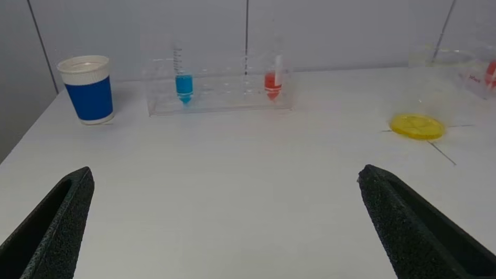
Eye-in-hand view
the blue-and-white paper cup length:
11.2 centimeters
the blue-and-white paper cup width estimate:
6.4 centimeters
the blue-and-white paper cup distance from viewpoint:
49.4 centimeters
